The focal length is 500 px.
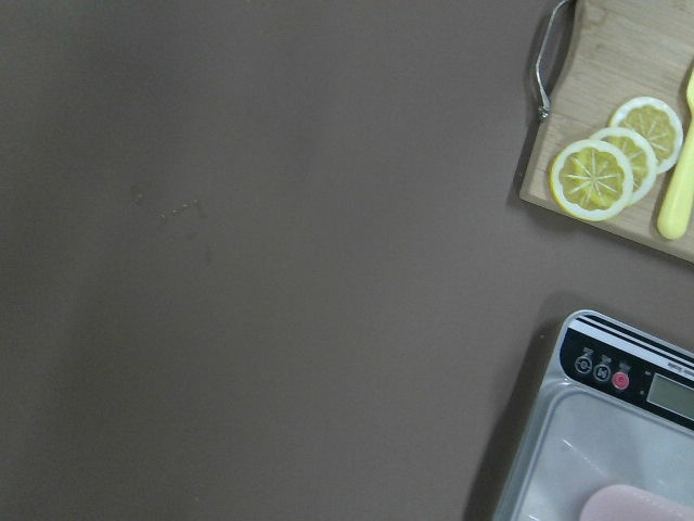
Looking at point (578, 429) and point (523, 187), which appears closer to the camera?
point (578, 429)

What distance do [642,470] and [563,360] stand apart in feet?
0.285

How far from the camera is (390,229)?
372mm

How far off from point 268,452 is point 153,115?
0.832 feet

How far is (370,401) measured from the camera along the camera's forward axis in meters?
0.364

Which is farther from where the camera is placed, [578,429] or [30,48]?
[30,48]

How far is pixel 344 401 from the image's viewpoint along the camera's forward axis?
1.189ft

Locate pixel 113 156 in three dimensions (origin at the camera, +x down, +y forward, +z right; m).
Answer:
(-0.076, 0.359, -0.167)

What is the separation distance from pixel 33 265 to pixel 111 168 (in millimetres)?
86

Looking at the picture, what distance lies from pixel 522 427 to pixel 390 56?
0.291 metres

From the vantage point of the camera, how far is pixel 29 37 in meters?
0.359

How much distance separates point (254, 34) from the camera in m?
0.371

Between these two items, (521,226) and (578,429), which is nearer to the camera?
(578,429)

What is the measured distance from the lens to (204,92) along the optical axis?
0.366 metres

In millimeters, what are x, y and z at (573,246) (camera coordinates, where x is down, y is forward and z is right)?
(-13, 382, 171)

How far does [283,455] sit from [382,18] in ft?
1.076

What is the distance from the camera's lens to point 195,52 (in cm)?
36.7

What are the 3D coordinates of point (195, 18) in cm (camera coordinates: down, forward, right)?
(-17.9, 36.8, -11.1)

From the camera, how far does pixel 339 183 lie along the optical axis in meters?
0.370

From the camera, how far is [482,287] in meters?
0.375

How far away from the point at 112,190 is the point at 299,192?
0.435 ft
